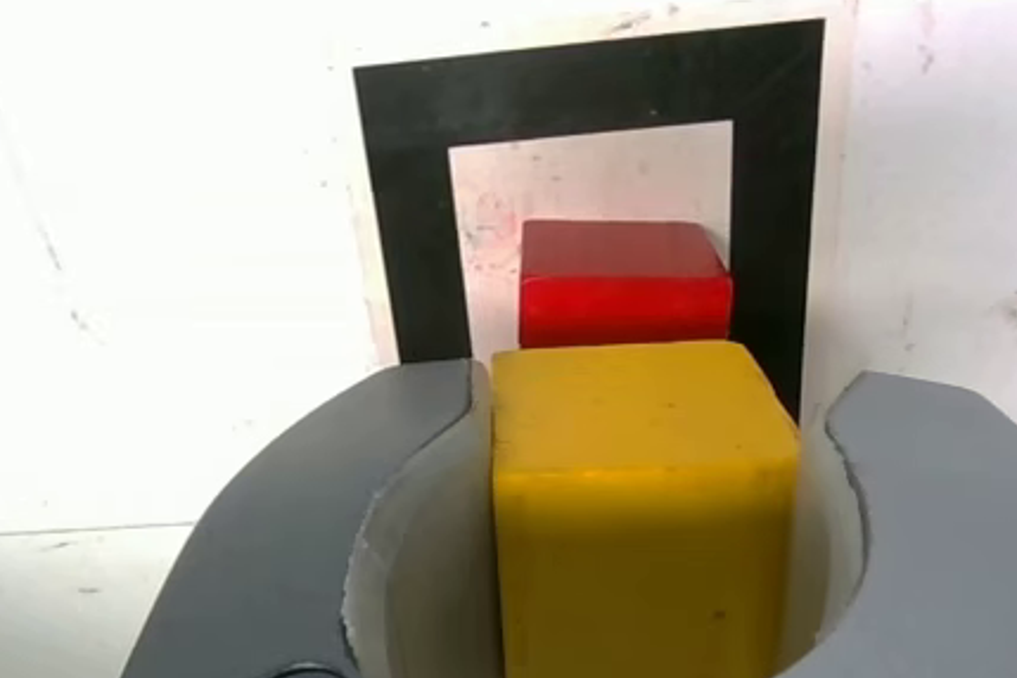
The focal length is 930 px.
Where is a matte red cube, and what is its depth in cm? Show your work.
Pixel: (600, 280)
Edges: (520, 284), (731, 284)
Span in pixels = 731 - 520 = 211 px
Actual span ≈ 4.0 cm
Depth = focal length * actual span / span in pixels = 930 * 4.0 / 211 = 17.6 cm
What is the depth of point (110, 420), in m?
0.239
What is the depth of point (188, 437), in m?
0.240
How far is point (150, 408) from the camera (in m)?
0.236
